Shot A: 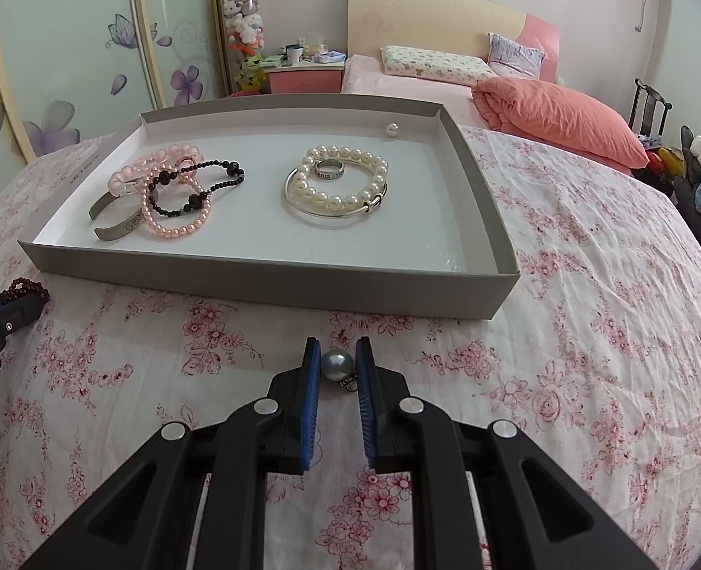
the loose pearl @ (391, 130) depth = 24.8 centimetres
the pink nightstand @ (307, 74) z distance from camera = 147.1 centimetres
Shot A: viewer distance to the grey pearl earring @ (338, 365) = 12.2 centimetres
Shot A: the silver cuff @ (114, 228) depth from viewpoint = 16.4 centimetres
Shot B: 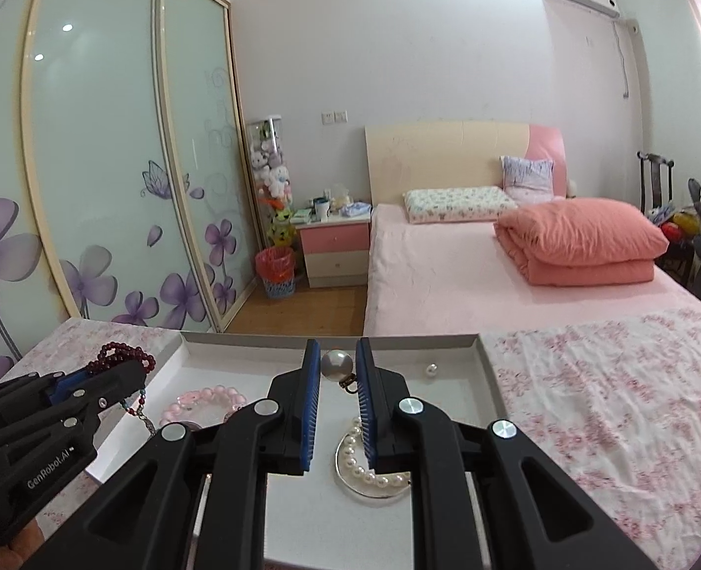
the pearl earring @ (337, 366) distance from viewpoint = 12.7 centimetres
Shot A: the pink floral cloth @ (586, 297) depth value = 15.3 centimetres
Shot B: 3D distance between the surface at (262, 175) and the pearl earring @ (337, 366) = 202.9 centimetres
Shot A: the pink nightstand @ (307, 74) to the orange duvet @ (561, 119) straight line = 139.6 centimetres
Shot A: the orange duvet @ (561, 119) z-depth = 74.2 centimetres
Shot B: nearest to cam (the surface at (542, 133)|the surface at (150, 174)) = the surface at (150, 174)
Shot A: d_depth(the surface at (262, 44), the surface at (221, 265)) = 133.0 centimetres
